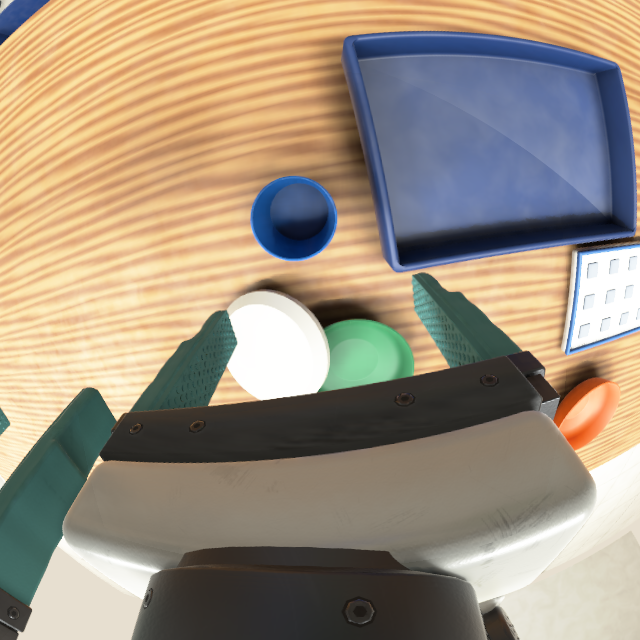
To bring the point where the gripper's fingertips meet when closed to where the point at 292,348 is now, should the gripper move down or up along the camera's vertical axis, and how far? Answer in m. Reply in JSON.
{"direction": "down", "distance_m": 0.034}

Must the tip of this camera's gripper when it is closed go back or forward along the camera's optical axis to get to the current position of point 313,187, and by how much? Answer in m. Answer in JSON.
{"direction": "forward", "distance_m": 0.097}

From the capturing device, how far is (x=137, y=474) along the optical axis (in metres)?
0.057

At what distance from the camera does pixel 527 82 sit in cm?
22.2

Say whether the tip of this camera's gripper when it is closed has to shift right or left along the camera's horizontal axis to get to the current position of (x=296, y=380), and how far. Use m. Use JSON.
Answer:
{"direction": "left", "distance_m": 0.024}

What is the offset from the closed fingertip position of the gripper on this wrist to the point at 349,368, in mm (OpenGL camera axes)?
(34, -63, -182)

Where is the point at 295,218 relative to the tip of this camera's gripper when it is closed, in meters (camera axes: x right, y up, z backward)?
(-0.024, 0.093, -0.109)

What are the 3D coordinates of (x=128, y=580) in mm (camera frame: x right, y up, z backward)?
(-43, -58, -44)

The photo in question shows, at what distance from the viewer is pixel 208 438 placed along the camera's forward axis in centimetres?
6.7

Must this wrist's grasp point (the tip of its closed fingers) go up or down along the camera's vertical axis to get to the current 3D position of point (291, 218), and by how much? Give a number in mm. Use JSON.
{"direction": "up", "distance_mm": 93}

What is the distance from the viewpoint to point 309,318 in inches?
11.86

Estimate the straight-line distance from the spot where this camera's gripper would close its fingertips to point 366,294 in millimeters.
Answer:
160

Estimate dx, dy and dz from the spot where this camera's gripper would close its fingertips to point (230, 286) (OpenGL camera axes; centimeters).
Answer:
(-9.8, 3.1, -14.8)

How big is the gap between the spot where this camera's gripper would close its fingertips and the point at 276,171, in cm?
17.6

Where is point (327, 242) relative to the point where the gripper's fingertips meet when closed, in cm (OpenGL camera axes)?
(0.5, 5.5, -5.7)

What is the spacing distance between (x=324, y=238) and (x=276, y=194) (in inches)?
2.85

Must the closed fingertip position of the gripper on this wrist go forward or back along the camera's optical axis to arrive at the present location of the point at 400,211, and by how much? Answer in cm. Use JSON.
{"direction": "forward", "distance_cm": 10.8}

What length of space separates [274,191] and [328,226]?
0.191 feet

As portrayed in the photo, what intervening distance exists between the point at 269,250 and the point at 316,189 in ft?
0.281

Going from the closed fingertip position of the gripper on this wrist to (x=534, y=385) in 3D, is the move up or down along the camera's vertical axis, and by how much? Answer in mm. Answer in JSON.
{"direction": "down", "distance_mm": 24}
